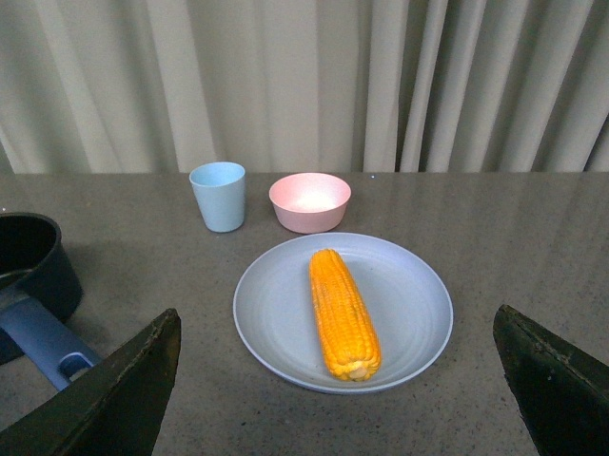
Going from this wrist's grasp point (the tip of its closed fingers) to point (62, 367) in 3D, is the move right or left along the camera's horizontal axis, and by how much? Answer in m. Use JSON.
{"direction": "left", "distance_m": 0.175}

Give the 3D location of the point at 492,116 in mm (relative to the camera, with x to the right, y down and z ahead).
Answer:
(324, -201, 650)

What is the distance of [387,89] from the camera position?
611mm

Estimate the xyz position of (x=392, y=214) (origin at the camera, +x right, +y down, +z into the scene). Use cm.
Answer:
(13.4, -2.8, 58.1)

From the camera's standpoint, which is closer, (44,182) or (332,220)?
(332,220)

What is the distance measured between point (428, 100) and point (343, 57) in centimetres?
16.1

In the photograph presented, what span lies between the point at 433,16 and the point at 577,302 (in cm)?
43.3

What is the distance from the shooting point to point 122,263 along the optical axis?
1.603 ft

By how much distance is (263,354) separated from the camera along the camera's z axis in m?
0.344

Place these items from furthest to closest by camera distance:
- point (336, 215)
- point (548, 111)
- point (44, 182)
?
point (44, 182) > point (548, 111) > point (336, 215)

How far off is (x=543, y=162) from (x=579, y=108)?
0.366ft

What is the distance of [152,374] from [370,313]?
341mm

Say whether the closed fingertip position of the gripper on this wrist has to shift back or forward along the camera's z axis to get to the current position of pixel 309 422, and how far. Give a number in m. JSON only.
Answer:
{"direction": "forward", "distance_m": 0.209}

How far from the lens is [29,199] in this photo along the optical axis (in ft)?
2.072

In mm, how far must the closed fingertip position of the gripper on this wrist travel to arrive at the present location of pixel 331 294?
269

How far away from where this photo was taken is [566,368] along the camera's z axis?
7.5 centimetres

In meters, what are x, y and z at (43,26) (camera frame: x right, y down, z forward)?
(-0.400, -0.316, 0.575)

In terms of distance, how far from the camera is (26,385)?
13.46 inches

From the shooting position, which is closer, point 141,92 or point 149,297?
point 149,297

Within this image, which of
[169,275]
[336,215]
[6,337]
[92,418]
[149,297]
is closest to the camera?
[92,418]

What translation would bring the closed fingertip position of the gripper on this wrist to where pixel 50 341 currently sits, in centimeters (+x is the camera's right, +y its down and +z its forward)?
(-19.4, 5.8, 17.4)

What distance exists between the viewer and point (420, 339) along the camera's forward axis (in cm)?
36.8

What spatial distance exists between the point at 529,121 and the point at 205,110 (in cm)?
55.9

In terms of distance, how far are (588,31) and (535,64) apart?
0.077 metres

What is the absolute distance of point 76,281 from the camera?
433 millimetres

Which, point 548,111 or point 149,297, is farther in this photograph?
point 548,111

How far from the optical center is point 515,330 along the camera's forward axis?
9.0 cm
